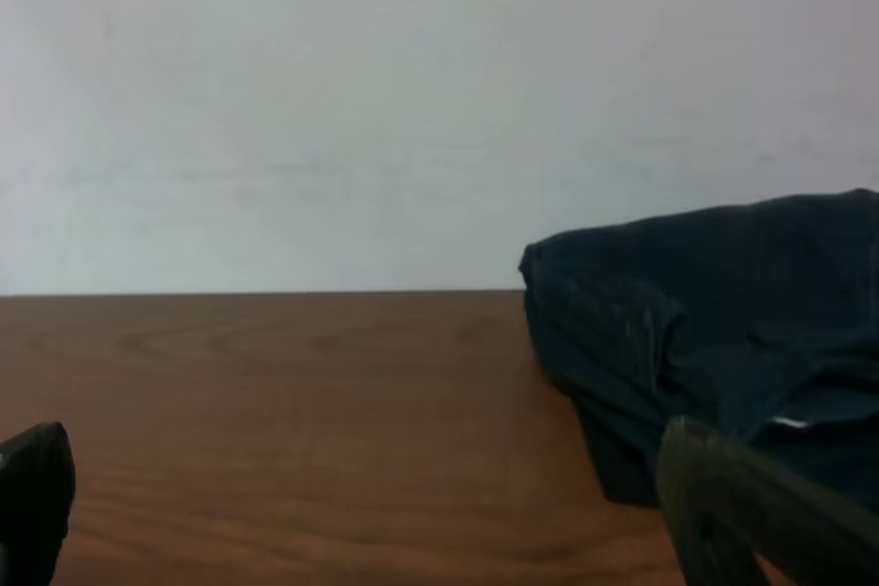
Is the black garment @ (701,285) located at the right of the gripper, in this picture? Yes or no? Answer: Yes.
How far to go forward till I'm level with the black garment @ (701,285)? Answer: 32.0 cm.
